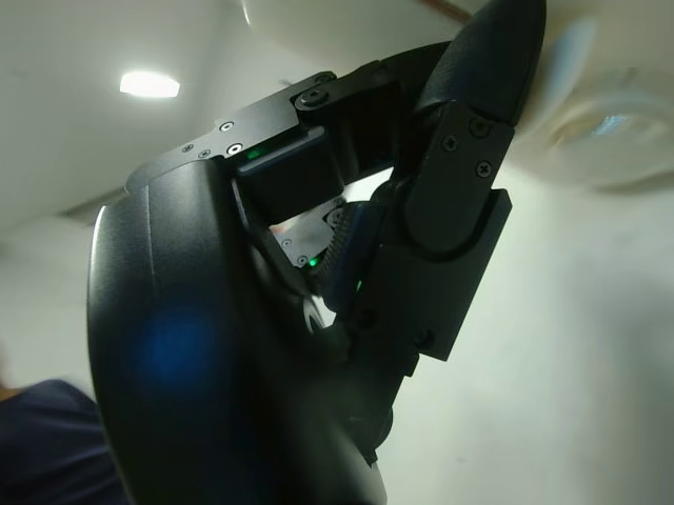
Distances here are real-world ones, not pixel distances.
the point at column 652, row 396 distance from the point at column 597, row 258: 5.1 centimetres.
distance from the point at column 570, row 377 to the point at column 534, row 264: 5.2 centimetres.
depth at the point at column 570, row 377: 11.5 centimetres.
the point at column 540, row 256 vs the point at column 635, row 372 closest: The point at column 635, row 372.
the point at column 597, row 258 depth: 12.1 centimetres.
